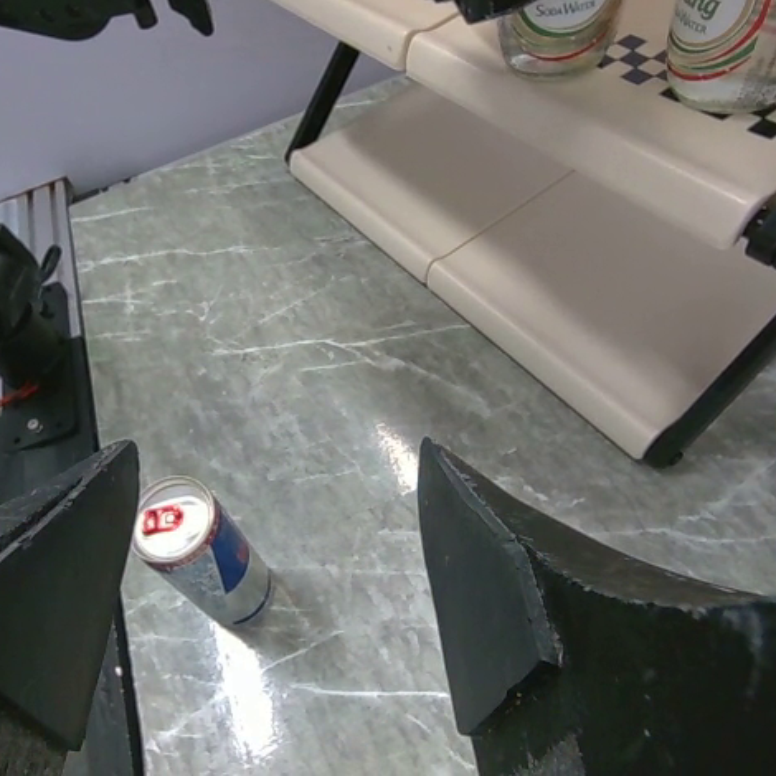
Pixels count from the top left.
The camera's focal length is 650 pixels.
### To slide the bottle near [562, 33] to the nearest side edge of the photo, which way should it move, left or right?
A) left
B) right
B)

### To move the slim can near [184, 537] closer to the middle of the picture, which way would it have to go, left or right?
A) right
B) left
A)

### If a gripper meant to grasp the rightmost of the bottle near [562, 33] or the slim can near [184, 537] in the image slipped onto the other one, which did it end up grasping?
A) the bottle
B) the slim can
B)

